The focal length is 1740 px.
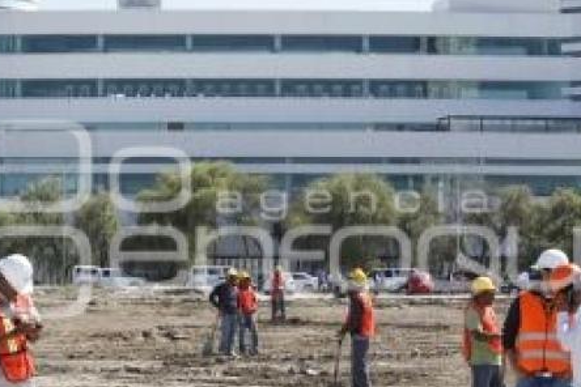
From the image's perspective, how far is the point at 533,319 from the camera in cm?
1436

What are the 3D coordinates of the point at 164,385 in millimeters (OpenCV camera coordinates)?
(-2074, 3150, 28575)

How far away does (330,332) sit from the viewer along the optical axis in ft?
152

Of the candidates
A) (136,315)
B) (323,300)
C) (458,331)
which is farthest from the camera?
(323,300)

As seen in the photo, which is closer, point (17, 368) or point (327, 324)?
point (17, 368)

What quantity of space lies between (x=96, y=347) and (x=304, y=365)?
28.4 feet

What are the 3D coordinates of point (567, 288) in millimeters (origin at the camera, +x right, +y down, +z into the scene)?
(2218, 761, 14033)

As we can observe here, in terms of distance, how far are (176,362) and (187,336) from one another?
10346 millimetres

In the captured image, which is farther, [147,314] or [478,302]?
[147,314]

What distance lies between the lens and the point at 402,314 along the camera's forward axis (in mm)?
61529

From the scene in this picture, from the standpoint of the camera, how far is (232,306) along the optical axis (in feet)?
116

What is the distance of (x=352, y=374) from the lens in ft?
82.1

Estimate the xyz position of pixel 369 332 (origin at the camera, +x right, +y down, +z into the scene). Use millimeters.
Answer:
(1091, 1921, 24041)

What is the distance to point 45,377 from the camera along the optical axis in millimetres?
29930

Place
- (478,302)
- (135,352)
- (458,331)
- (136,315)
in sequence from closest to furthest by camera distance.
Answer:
(478,302) < (135,352) < (458,331) < (136,315)

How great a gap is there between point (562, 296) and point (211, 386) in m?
14.9

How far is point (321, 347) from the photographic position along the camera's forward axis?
131ft

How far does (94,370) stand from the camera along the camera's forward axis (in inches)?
1250

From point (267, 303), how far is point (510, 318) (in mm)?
54792

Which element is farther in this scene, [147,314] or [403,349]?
[147,314]

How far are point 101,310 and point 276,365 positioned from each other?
3123 centimetres

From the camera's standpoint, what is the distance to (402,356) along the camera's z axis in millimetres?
37056

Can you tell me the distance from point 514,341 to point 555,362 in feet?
1.30
